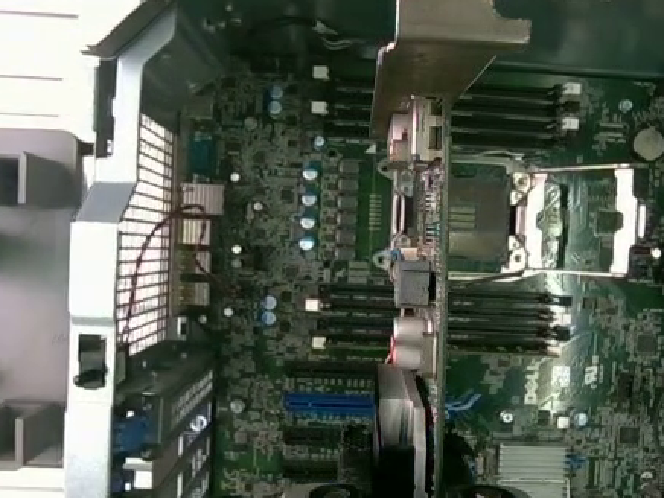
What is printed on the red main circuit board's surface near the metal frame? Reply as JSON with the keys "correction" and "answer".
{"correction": "The main circuit board is green, not red.", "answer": "White lettering, including the word DELL"}
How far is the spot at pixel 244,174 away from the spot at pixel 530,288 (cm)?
18.6 centimeters.
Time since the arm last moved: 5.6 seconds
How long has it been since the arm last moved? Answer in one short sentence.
It has been 5.6 seconds since the arm last moved.
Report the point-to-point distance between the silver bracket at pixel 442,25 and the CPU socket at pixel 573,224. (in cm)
28.1 centimeters.
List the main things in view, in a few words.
motherboard, upright circuit card, CPU socket, memory slots, blue slot, metal case frame
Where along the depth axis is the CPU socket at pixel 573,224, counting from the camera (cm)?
35.9 centimeters.
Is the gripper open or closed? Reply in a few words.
Can't tell from this view
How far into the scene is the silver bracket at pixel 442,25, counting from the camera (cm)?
11.0 centimeters.
